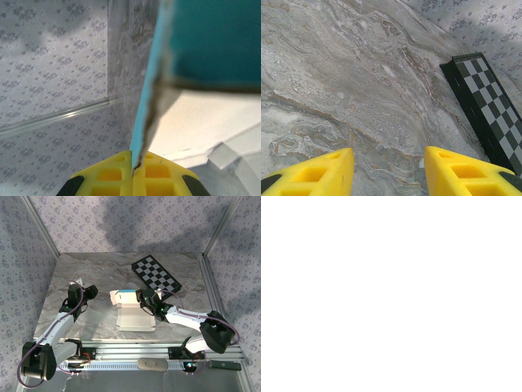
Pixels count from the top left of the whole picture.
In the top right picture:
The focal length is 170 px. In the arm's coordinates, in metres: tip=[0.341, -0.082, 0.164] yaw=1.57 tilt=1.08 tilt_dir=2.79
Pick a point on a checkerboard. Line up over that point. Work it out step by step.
Checkerboard: at (487, 109)
Going straight down, the gripper lands at: (321, 174)
Error right in the picture ≈ 0.343 m
Error up in the picture ≈ 0.151 m
Picture right, in the arm's axes = (cos(yaw), sin(yaw)) = (cos(1.57), sin(1.57)) = (0.001, 1.000)
Picture up, in the arm's axes = (-sin(yaw), cos(yaw)) = (-1.000, 0.001)
Move = error right × picture right + error up × picture up = 0.343 × (0.001, 1.000) + 0.151 × (-1.000, 0.001) = (-0.151, 0.343) m
Target = tip + move = (0.341, -0.082) + (-0.151, 0.343) = (0.190, 0.261) m
Distance to move = √((-0.151)² + 0.343²) = 0.375 m
Lined up already (within 0.02 m)? 0.375 ≥ 0.02, so no
